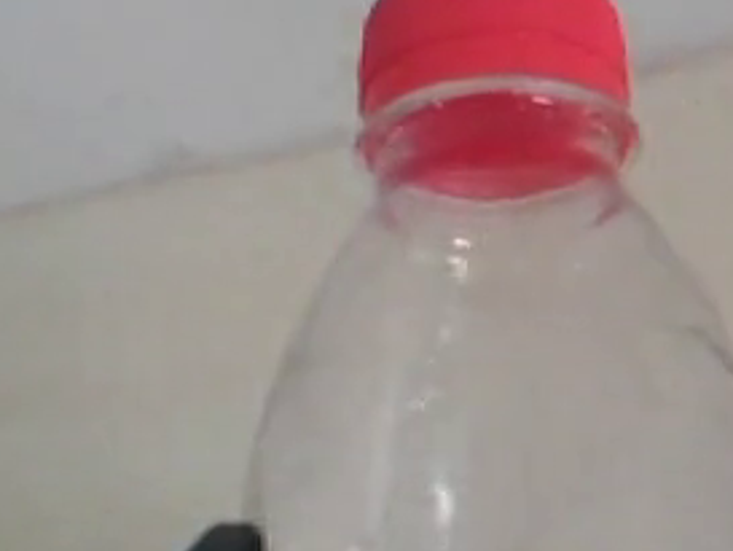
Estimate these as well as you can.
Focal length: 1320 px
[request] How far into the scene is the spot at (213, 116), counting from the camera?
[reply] roughly 33.7 centimeters
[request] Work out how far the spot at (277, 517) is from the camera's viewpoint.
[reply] roughly 11.2 centimeters
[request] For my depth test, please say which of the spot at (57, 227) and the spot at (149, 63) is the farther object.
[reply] the spot at (57, 227)
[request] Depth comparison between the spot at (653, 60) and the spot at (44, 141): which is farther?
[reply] the spot at (44, 141)
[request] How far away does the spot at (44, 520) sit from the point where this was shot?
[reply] roughly 33.3 centimeters
